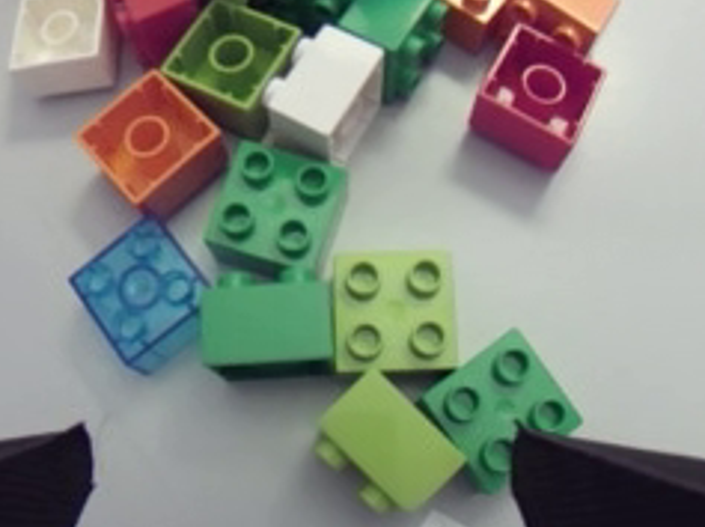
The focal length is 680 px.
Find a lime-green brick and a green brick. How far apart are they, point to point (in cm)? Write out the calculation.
Lime-green brick: at (382, 439), depth ≈ 15.1 cm
Green brick: at (284, 189), depth ≈ 18.3 cm
Offset across the image ≈ 6.5 cm
Depth offset = 18.3 - 15.1 = 3.2 cm
Total distance = √(offset across the image² + depth offset²) = √(6.5² + 3.2²) = 7.2 cm
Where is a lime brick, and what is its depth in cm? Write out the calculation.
Location: (397, 317)
Edge pixels: (395, 254), (395, 370)
Apparent size = 370 - 254 = 116 px
Physical size ≈ 3.0 cm
Depth = focal length × physical size / apparent size = 680 × 3.0 / 116 = 17.6 cm
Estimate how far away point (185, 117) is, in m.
0.19
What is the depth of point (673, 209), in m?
0.19
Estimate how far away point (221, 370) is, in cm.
17.0
